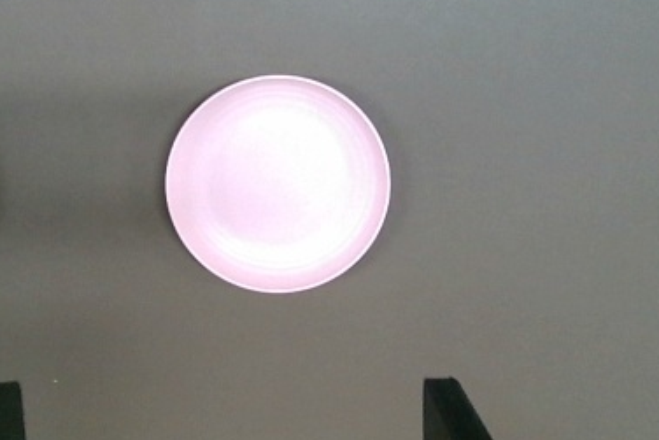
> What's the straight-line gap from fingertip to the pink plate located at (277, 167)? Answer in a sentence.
The gap from the gripper tips to the pink plate located at (277, 167) is around 17in.
